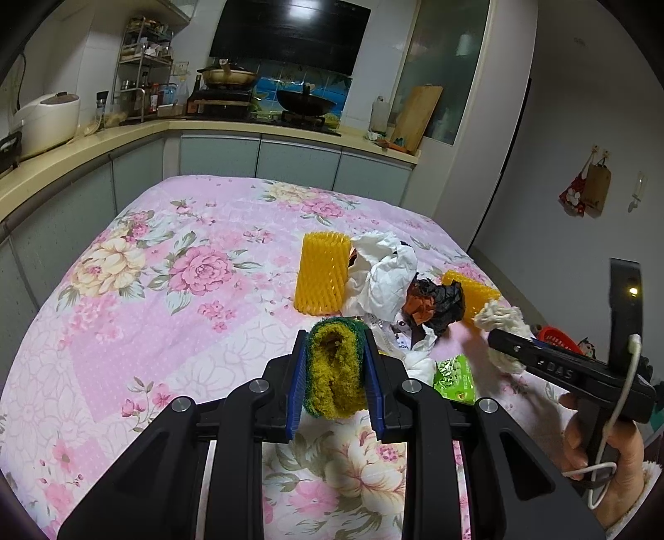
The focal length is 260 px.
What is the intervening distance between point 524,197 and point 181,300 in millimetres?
2517

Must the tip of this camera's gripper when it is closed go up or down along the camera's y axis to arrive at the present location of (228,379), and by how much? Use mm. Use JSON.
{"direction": "down", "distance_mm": 42}

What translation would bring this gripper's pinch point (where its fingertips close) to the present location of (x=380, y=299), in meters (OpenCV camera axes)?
(0.038, -0.016, 0.066)

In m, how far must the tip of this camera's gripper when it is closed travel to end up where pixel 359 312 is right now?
0.09

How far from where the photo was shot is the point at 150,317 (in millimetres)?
189

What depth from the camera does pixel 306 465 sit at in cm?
12.9

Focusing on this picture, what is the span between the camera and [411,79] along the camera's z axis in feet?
3.79

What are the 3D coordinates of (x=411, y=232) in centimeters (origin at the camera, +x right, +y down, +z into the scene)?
(15.6, -8.5, 48.2)

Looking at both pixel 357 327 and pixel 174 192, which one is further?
pixel 174 192

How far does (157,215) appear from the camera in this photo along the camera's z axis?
1.021 ft

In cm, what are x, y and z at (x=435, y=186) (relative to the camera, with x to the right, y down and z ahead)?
(45.6, -39.2, 101.6)

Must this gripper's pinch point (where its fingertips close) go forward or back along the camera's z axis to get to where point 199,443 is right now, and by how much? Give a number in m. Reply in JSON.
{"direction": "back", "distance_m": 0.074}

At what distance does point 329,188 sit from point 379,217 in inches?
28.28

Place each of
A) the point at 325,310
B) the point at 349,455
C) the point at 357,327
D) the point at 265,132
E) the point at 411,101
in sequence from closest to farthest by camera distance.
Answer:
the point at 357,327
the point at 349,455
the point at 325,310
the point at 265,132
the point at 411,101

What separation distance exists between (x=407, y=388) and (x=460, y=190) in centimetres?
113.2

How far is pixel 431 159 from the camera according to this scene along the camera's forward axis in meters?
1.03

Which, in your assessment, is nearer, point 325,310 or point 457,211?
point 325,310

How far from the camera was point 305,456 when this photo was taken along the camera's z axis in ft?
0.44

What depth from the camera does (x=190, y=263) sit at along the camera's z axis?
0.26m

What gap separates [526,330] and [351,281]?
0.18m

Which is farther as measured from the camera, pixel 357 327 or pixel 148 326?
pixel 148 326

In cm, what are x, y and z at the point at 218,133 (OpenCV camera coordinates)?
(-47.6, -59.6, 87.8)

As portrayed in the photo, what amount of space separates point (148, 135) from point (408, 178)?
118.7 cm

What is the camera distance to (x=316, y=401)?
0.328 feet

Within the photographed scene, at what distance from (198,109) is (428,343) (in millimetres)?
1575

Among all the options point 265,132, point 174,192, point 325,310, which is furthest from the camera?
point 265,132

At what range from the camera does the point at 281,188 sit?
0.49 meters
